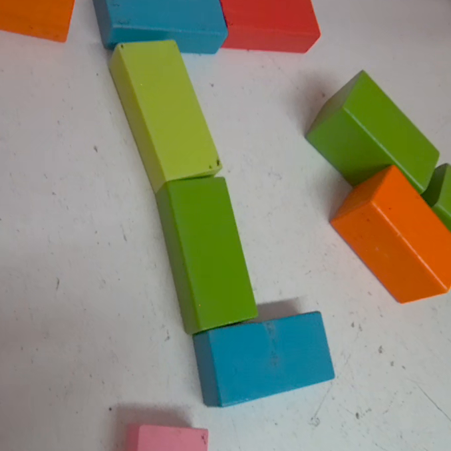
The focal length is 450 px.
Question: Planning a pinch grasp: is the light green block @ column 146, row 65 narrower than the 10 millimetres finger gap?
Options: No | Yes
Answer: No

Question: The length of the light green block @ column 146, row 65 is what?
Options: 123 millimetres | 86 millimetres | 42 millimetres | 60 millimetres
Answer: 60 millimetres

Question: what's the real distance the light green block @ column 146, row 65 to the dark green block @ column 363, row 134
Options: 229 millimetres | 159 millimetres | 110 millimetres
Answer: 110 millimetres

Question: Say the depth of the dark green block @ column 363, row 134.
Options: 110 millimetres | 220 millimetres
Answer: 220 millimetres

